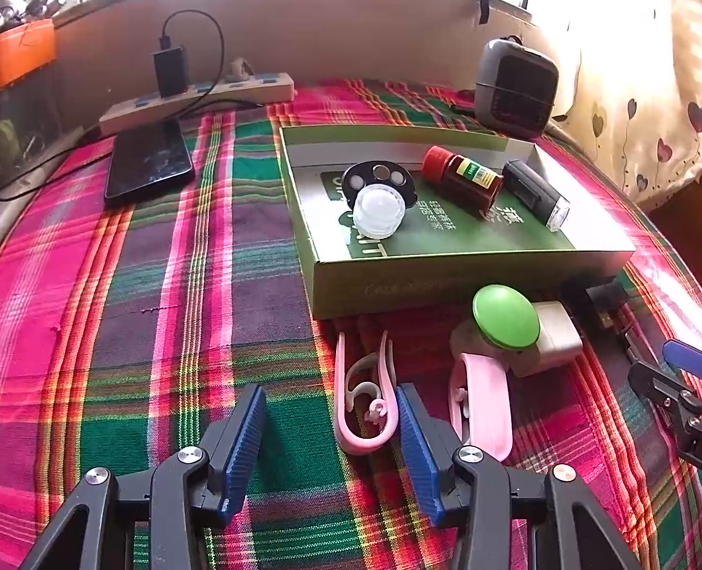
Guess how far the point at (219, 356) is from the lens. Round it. 13 centimetres
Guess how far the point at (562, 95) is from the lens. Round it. 48 centimetres
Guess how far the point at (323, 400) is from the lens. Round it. 12 centimetres
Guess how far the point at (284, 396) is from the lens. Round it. 12 centimetres
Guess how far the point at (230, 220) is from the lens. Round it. 19 centimetres
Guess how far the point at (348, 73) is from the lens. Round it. 45 centimetres
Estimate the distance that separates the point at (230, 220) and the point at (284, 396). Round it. 12 centimetres
